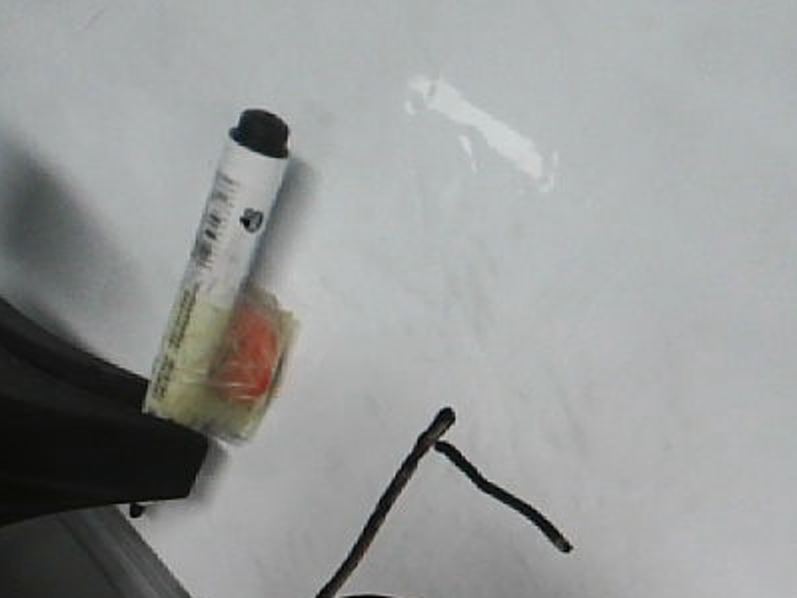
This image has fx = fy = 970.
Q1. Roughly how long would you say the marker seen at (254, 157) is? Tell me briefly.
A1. The actual length of the marker seen at (254, 157) is close to 89 mm.

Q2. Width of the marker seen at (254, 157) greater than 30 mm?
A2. Nope.

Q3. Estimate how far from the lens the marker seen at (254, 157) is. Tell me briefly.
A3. The marker seen at (254, 157) lies at roughly 254 mm from the camera.

